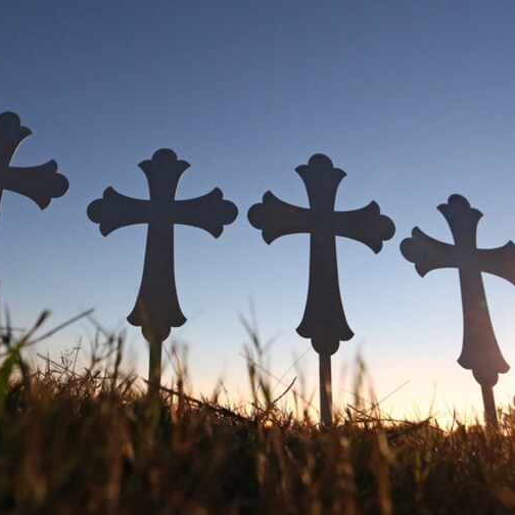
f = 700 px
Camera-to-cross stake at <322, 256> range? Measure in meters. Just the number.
2.00

